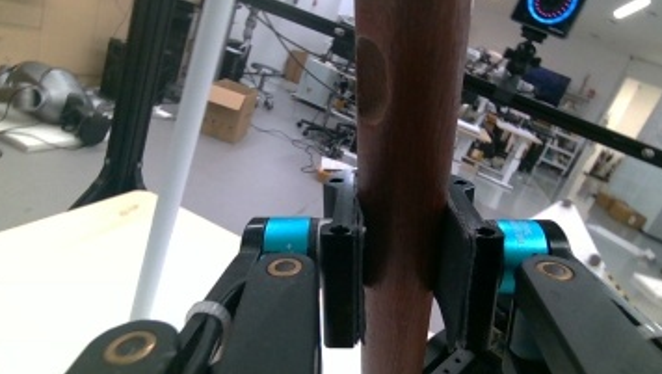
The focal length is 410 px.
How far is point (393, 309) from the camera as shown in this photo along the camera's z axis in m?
0.094

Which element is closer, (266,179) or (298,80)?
(266,179)

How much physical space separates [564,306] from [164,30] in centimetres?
134.2

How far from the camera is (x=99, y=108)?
221.1cm

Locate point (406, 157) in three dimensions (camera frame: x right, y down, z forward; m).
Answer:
(0.015, -0.006, 0.081)

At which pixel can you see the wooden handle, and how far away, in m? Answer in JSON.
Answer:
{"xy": [410, 149], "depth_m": 0.080}

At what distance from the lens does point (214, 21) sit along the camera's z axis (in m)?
0.299

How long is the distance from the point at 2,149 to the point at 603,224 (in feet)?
17.287

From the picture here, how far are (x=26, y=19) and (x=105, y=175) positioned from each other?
5.746 ft

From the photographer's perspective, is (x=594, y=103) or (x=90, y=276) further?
(x=594, y=103)

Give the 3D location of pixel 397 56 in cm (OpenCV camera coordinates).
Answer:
(1.2, -2.4, 7.4)

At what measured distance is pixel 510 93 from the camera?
0.923 m

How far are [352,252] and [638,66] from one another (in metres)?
6.111

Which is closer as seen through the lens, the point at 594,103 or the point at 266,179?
the point at 266,179

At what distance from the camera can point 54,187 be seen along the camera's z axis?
1.743 m

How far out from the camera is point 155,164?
2.292m

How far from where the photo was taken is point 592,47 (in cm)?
474.4

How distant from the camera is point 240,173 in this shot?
2547 mm
